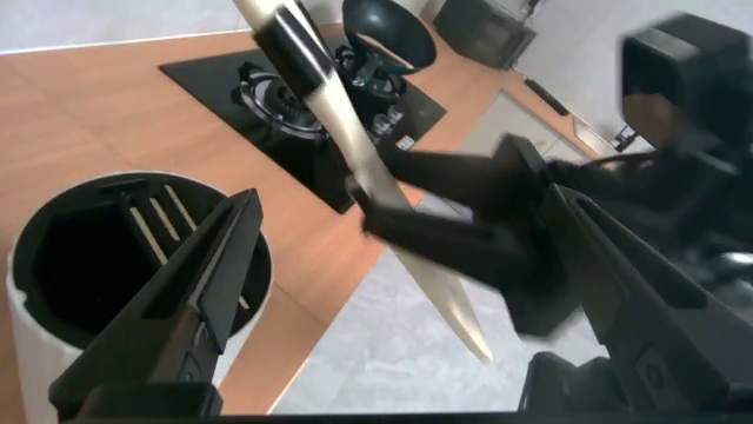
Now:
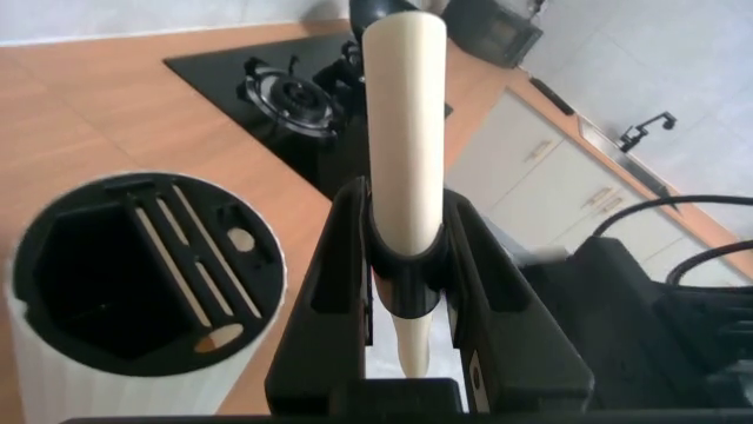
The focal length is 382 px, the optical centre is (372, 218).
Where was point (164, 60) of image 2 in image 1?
[159, 66]
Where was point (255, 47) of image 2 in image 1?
[250, 52]
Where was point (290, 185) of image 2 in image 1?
[283, 186]
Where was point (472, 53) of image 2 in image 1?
[466, 55]
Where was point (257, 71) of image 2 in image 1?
[251, 75]
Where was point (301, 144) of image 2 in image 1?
[296, 146]
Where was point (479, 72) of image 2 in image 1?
[473, 74]
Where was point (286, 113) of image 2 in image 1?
[280, 117]
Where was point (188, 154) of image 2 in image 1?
[183, 157]
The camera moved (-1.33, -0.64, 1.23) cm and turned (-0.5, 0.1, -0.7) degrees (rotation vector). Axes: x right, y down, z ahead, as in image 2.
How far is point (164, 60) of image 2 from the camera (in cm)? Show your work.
Match in image 1: (159, 66)
Lens distortion: small
Without the rotation = (159, 66) rotated by (0.5, -0.1, 0.7) degrees = (159, 59)
Disparity in x = 159 - 164 = -5 px, too small to triangulate
Depth by eye ≈ 64.0 cm
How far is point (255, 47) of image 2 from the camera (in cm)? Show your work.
Match in image 1: (250, 52)
Lens distortion: small
Without the rotation = (250, 52) rotated by (0.5, -0.1, 0.7) degrees = (251, 46)
Disparity in x = 251 - 255 = -4 px, too small to triangulate
Depth by eye ≈ 83.2 cm
